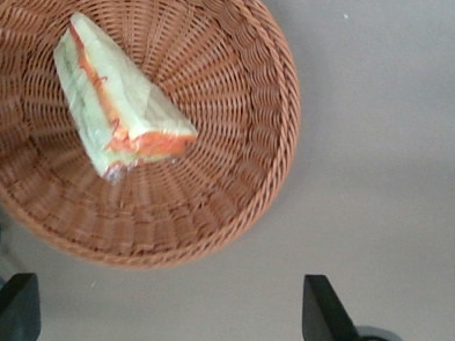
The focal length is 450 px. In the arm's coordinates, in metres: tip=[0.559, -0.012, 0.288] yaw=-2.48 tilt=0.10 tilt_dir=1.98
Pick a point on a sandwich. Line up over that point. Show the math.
Sandwich: pixel (117, 102)
Going straight down, the gripper lands at: (200, 118)
Error right in the picture ~ -0.056 m
Error up in the picture ~ 0.032 m
Picture right, in the arm's axes = (cos(yaw), sin(yaw)) = (cos(-2.48), sin(-2.48)) = (-0.789, -0.614)
Picture up, in the arm's axes = (-sin(yaw), cos(yaw)) = (0.614, -0.789)
Move = error right * picture right + error up * picture up = -0.056 * (-0.789, -0.614) + 0.032 * (0.614, -0.789) = (0.064, 0.009) m
Target = tip + move = (0.559, -0.012) + (0.064, 0.009) = (0.623, -0.003) m
Length of the move = sqrt(0.064**2 + 0.009**2) = 0.065 m
Lined up already (within 0.02 m)? 0.065 >= 0.02, so no
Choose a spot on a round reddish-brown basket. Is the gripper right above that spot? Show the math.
Round reddish-brown basket: pixel (228, 27)
Going straight down, the gripper lands at: (200, 118)
Error right in the picture ~ 0.027 m
Error up in the picture ~ 0.083 m
Picture right, in the arm's axes = (cos(yaw), sin(yaw)) = (cos(-2.48), sin(-2.48)) = (-0.789, -0.614)
Picture up, in the arm's axes = (-sin(yaw), cos(yaw)) = (0.614, -0.789)
Move = error right * picture right + error up * picture up = 0.027 * (-0.789, -0.614) + 0.083 * (0.614, -0.789) = (0.030, -0.082) m
Target = tip + move = (0.559, -0.012) + (0.030, -0.082) = (0.589, -0.094) m
Length of the move = sqrt(0.030**2 + (-0.082)**2) = 0.087 m
Lined up (within 0.02 m)? 0.087 >= 0.02, so no
